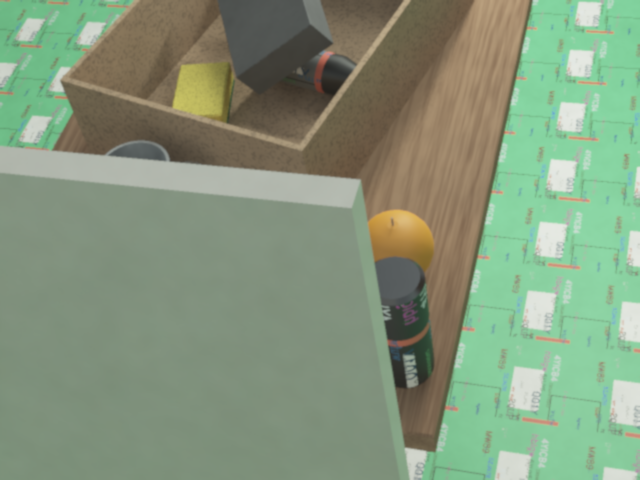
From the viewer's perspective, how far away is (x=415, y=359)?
97.8 cm

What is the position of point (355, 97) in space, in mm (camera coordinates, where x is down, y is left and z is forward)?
(-146, -36, 1134)

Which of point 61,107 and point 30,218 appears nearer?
point 30,218

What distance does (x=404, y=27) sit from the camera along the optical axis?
1.19 m

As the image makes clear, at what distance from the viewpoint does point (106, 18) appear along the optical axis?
263.7 cm

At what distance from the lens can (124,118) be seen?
3.857 feet

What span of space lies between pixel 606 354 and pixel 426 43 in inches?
31.39

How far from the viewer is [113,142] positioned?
4.015 feet

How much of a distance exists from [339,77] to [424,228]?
262 millimetres

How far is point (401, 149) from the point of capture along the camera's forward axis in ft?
3.98

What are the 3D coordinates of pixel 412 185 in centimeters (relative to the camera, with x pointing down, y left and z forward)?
(-5.8, -9.8, 117.6)

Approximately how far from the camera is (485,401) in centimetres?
181.7

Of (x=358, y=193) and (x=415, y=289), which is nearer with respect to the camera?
(x=358, y=193)

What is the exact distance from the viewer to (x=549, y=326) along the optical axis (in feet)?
6.22

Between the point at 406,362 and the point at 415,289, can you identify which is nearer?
the point at 415,289

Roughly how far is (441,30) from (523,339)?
29.63 inches

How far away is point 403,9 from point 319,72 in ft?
0.42

